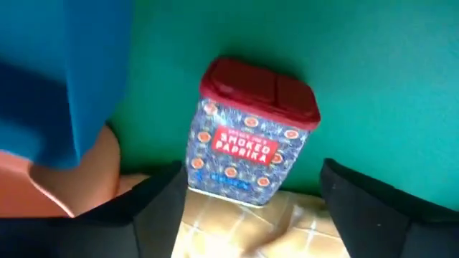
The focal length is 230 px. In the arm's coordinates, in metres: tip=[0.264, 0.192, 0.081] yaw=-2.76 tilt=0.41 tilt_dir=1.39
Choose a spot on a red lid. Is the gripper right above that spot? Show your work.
Red lid: pixel (247, 86)
Going straight down, the gripper lands at: (258, 147)
Gap right in the picture ≈ -0.009 m
Gap up in the picture ≈ 0.025 m
Picture right, in the arm's axes = (cos(yaw), sin(yaw)) = (cos(-2.76), sin(-2.76)) = (-0.928, -0.372)
Picture up, in the arm's axes = (-sin(yaw), cos(yaw)) = (0.372, -0.928)
Move = gap right × picture right + gap up × picture up = -0.009 × (-0.928, -0.372) + 0.025 × (0.372, -0.928) = (0.018, -0.020) m
New position = tip + move = (0.264, 0.192) + (0.018, -0.020) = (0.282, 0.172) m
Distance to move = √(0.018² + (-0.020)²) = 0.027 m
Lined up (within 0.02 m)? 0.027 ≥ 0.02, so no
